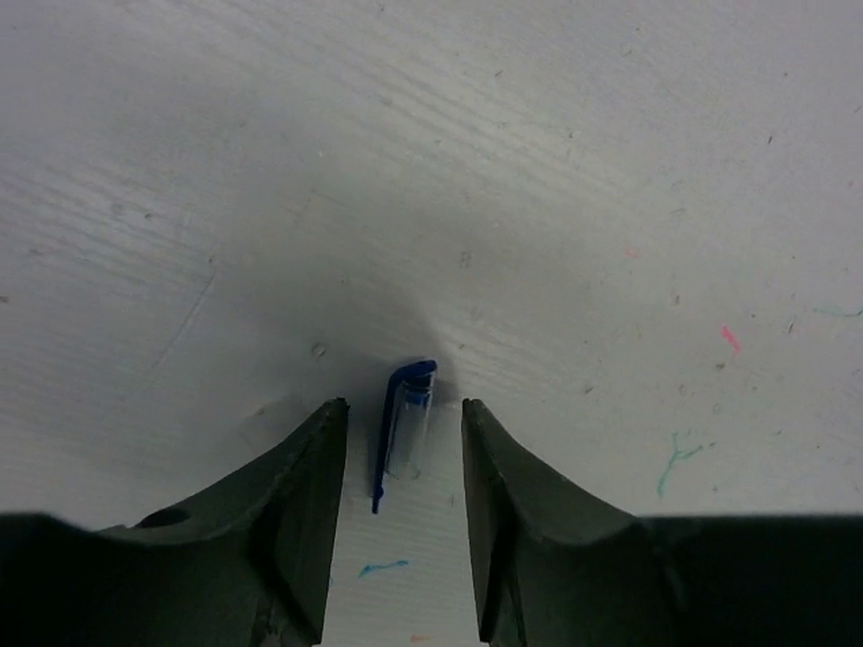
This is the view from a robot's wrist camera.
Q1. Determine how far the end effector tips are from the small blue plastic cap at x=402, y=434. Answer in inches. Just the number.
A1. 0.5

